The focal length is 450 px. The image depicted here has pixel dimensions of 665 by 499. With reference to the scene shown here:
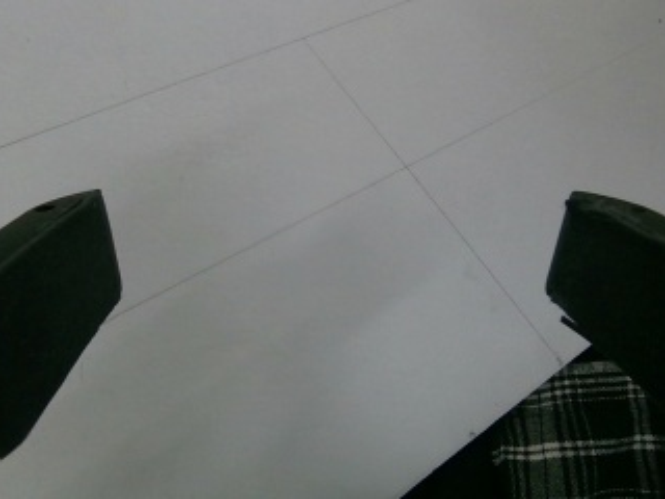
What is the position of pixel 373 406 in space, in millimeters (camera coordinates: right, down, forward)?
(15, 58, 168)

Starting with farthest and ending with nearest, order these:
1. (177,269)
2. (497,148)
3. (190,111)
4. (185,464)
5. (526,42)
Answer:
1. (526,42)
2. (497,148)
3. (190,111)
4. (177,269)
5. (185,464)

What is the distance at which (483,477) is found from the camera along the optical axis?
16.6cm

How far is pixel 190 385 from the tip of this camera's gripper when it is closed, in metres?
0.09

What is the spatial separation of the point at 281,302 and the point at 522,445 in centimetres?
10.5

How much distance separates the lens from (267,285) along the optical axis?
17.9 centimetres

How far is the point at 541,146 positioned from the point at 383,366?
0.473ft

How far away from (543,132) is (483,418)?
0.496 feet

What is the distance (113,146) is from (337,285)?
11.6cm

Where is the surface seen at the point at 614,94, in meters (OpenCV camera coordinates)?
(0.157, -0.087, 0.262)

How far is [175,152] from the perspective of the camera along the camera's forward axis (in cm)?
19.7

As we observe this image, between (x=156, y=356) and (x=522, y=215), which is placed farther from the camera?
(x=522, y=215)

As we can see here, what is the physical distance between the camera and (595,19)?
0.29m

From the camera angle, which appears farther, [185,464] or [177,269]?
[177,269]

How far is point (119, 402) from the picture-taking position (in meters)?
0.15

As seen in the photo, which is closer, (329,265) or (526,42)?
(329,265)

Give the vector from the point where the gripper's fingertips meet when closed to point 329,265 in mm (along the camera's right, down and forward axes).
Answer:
(1, 11, 81)

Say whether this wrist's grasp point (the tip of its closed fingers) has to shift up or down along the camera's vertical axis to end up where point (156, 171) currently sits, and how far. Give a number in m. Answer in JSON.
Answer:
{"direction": "up", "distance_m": 0.029}

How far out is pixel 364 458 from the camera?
0.525 ft

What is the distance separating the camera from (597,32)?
282mm

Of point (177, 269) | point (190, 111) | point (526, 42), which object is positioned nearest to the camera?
point (177, 269)

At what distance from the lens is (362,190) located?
0.21 meters

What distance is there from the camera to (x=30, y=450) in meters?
0.14

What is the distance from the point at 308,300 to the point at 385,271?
36 millimetres

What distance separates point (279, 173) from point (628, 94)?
207 millimetres

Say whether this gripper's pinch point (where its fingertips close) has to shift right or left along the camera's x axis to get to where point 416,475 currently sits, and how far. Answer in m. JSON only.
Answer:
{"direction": "right", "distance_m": 0.032}

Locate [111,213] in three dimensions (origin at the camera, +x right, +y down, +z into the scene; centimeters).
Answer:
(-9.1, -1.5, 17.8)
